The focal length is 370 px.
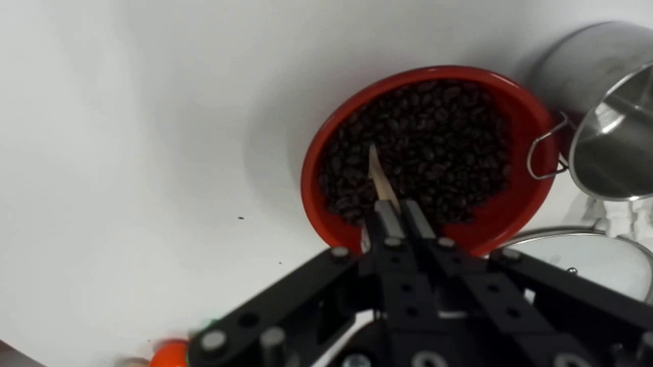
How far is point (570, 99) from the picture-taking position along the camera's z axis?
0.713 feet

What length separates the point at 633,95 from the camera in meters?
0.258

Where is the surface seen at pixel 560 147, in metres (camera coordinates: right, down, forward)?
(0.143, -0.022, 0.227)

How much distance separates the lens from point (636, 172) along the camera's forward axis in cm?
23.4

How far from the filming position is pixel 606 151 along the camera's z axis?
25.0 cm

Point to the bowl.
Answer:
(312, 167)

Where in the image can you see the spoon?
(382,180)

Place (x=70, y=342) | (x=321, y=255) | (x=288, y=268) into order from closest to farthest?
(x=321, y=255) < (x=288, y=268) < (x=70, y=342)

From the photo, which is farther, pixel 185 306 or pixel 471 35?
pixel 185 306

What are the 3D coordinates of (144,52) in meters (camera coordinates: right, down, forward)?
(-0.121, -0.088, 0.251)

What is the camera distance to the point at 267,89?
26.6 cm

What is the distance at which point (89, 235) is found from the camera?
1.165 ft

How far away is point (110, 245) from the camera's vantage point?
36.4 cm

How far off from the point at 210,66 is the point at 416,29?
0.455 ft

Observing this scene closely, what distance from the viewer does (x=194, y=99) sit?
0.271 m

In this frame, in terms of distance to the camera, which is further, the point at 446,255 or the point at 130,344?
the point at 130,344

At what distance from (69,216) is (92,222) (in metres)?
0.019

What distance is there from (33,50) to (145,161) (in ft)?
0.334

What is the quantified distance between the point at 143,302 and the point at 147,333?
62 mm
